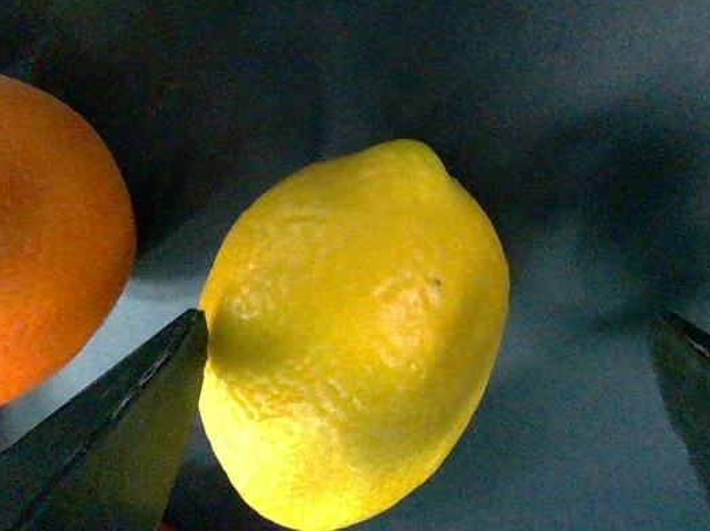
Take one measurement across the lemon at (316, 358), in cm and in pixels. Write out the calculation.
True size: about 7.1 cm
Endpoints: (210, 440), (491, 225)
Apparent size = sqrt((491 - 210)^2 + (440 - 225)^2) = 354 px
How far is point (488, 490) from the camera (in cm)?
17.0
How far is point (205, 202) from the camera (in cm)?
17.7
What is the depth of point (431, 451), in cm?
10.3
